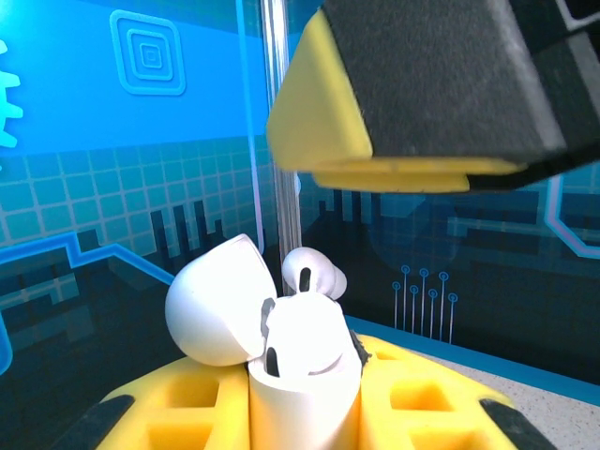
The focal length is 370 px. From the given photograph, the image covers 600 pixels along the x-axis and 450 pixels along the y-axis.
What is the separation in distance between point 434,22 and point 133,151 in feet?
1.851

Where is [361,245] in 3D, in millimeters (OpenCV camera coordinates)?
(128, 43, 763)

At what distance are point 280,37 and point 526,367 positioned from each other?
758 millimetres

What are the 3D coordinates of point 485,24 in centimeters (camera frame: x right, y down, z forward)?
(3.5, -3.7, 6.7)

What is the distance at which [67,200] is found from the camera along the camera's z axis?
48.8 centimetres

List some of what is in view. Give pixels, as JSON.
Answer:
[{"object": "charging case", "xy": [302, 380]}, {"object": "white earbud", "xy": [314, 272]}]

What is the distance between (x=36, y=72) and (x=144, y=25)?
0.585ft

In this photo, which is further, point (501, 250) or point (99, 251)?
point (501, 250)

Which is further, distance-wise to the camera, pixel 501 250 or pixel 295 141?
pixel 501 250

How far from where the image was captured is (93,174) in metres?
0.511

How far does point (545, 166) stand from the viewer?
11.5 centimetres

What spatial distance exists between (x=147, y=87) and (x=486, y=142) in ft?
1.959

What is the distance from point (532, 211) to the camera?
56.1 centimetres

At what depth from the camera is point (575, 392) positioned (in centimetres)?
54.6

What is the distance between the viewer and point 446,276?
2.190ft

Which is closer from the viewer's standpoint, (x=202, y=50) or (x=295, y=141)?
(x=295, y=141)

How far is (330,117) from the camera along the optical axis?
0.080m

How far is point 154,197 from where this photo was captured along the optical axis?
0.590 metres
